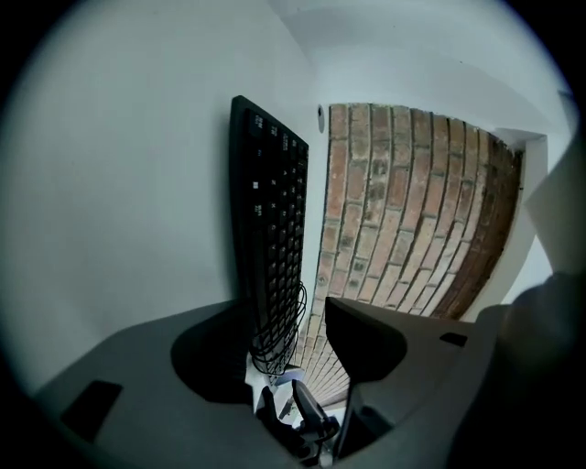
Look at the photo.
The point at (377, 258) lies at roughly 41.1 cm from the camera.
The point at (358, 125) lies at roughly 30.2 cm from the camera.
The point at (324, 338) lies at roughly 66.3 cm from the camera.
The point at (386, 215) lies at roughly 35.7 cm from the camera.
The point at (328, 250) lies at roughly 47.1 cm from the camera.
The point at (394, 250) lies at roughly 38.0 cm from the camera.
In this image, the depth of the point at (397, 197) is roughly 32.8 cm.
